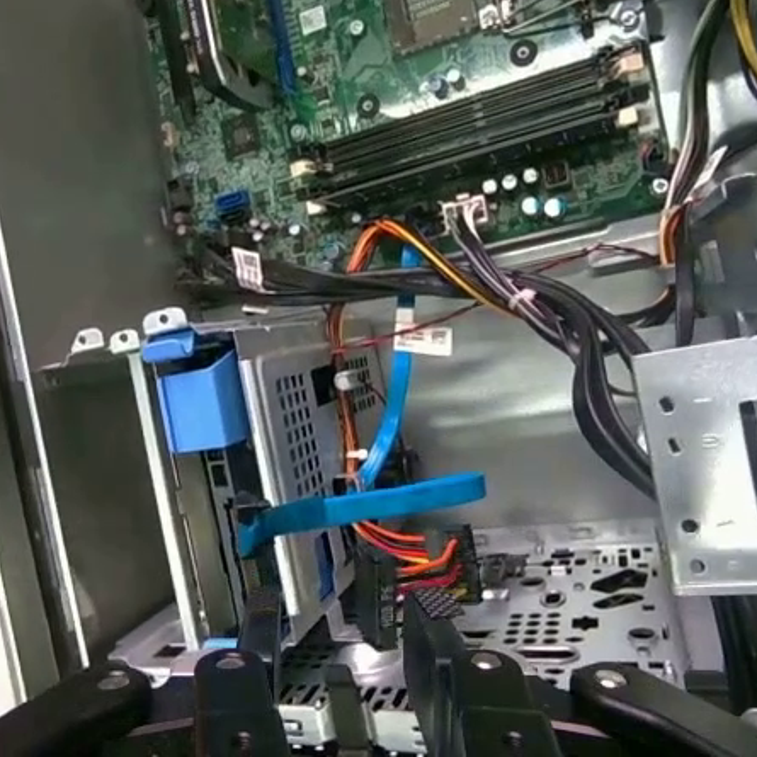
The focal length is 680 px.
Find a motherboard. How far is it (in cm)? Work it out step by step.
Pixel: (349, 84)
Endpoints: (160, 104), (655, 104)
Apparent size = 655 - 160 = 495 px
Real size: about 25.5 cm
Depth = focal length * real size / apparent size = 680 * 25.5 / 495 = 35.0 cm
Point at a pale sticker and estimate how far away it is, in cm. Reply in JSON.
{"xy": [312, 21], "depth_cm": 34.5}
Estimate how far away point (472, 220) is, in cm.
28.7
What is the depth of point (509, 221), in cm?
31.2
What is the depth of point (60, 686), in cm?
10.5
